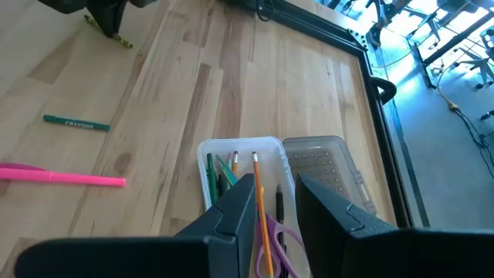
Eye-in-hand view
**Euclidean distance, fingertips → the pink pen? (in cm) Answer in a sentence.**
The fingertips are 30.6 cm from the pink pen.

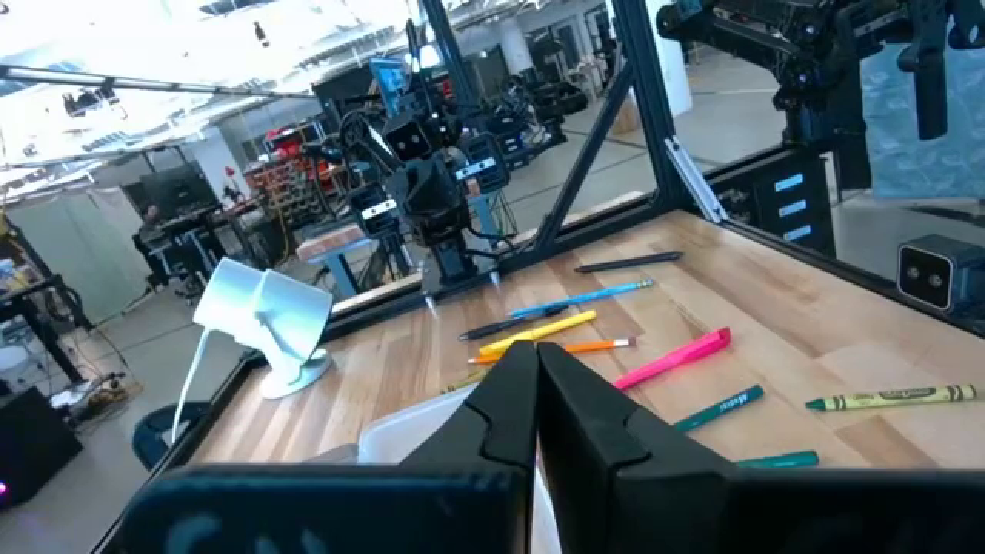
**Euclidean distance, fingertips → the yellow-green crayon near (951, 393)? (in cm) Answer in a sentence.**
The fingertips are 34.3 cm from the yellow-green crayon near (951, 393).

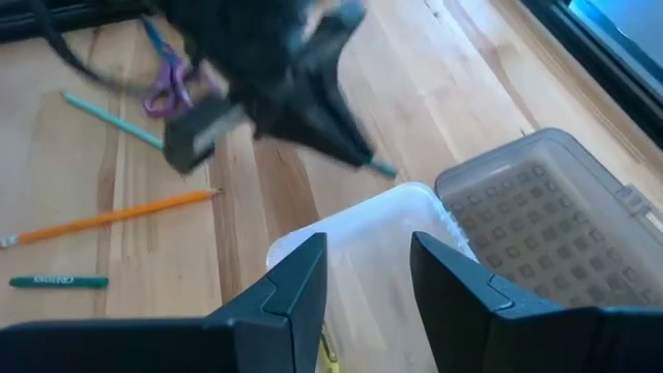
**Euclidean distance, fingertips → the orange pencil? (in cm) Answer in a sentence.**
The fingertips are 32.6 cm from the orange pencil.

